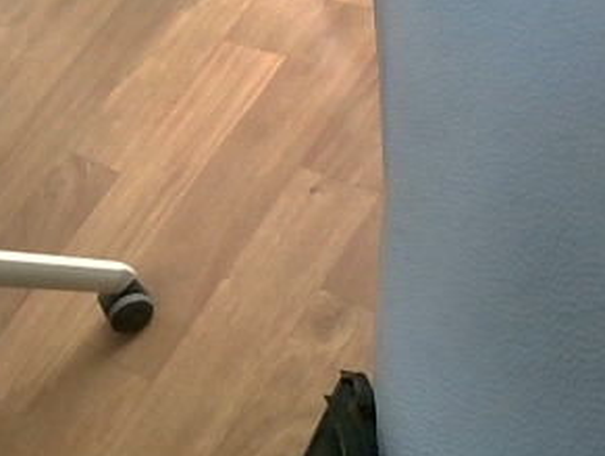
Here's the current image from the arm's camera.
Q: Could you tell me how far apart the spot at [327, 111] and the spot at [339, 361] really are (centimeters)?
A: They're about 29.5 centimeters apart.
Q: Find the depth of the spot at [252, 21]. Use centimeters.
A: About 103.0 centimeters.
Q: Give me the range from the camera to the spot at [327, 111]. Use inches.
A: 35.6 inches.
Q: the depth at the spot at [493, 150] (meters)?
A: Maybe 0.072 meters.
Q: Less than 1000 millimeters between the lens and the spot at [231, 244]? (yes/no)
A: Yes
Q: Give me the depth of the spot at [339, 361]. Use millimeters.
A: Looks like 740 millimeters.
